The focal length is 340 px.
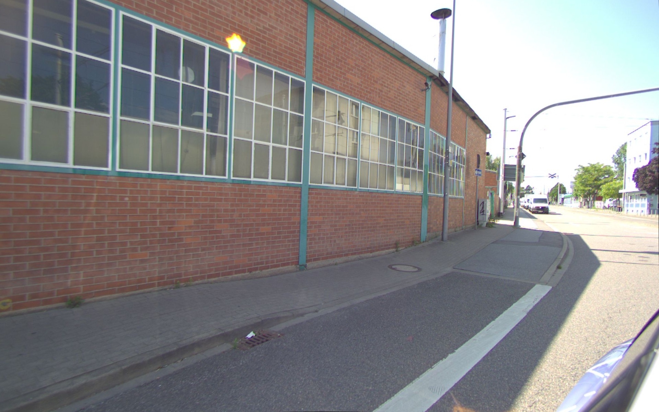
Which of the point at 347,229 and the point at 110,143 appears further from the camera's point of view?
the point at 347,229

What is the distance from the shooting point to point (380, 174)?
9.21m

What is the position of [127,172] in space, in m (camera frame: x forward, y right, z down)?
(4.41, -2.56, -0.37)

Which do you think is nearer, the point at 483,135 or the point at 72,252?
the point at 72,252

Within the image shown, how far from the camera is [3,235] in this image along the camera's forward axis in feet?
11.7

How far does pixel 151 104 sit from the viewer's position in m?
5.06

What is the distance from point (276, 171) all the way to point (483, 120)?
43.9 feet

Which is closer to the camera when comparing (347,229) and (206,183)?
(206,183)

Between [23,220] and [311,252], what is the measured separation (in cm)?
448

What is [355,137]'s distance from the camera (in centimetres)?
801

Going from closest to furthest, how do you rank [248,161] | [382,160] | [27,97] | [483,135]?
[27,97], [248,161], [382,160], [483,135]

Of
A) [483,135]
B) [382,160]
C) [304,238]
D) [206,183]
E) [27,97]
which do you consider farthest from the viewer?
[483,135]

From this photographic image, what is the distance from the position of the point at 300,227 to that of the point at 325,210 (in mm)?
753

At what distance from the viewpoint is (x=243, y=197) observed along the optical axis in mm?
5728

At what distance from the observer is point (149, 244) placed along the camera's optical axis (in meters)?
4.65

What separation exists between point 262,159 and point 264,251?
5.29 feet

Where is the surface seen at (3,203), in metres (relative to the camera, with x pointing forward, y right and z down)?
(3.59, -3.39, 0.02)

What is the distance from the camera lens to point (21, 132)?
3766mm

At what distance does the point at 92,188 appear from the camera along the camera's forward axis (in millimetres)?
4159

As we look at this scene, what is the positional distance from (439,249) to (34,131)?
890cm

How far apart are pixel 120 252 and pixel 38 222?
0.91 meters

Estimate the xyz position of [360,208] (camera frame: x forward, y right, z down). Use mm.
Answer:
(8085, 837, 147)

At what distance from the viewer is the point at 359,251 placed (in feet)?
26.7
